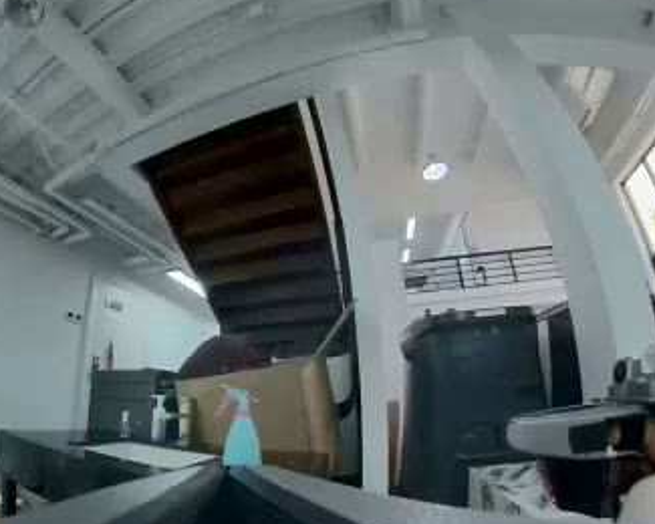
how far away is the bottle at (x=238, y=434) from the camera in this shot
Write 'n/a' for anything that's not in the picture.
Roughly 0.54 m.
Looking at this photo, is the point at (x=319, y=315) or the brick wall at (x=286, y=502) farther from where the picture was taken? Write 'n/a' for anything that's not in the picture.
n/a
